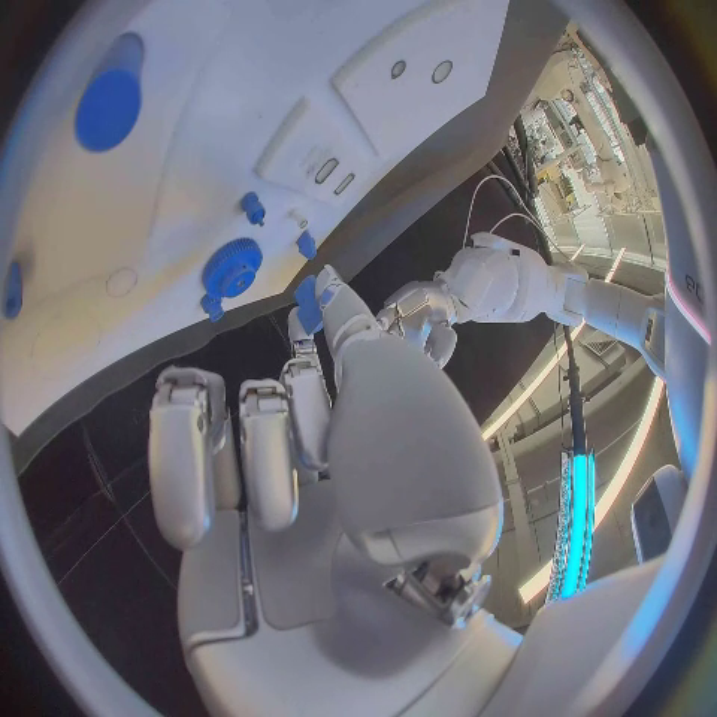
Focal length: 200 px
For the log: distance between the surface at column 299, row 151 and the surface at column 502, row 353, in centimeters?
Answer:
roughly 136.5 centimeters
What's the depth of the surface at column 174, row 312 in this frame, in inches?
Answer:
The camera is 5.9 inches from the surface at column 174, row 312.
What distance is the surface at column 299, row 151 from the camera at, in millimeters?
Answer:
Maybe 107 millimeters.
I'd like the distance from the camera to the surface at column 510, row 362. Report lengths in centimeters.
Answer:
It's about 107.5 centimeters away.
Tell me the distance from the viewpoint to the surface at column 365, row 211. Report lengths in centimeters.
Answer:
28.8 centimeters or so.
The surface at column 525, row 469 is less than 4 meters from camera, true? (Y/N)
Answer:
Y.
